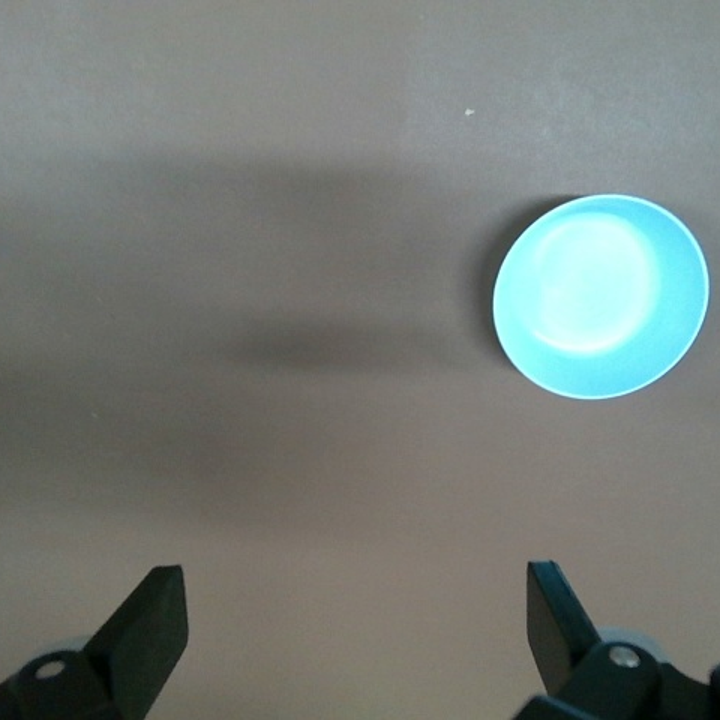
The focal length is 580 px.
to get to the sky blue bowl at pixel column 602, row 297, which way does the gripper go and how far on each axis
Round it.
Right 0.14 metres; up 0.08 metres; forward 0.21 metres

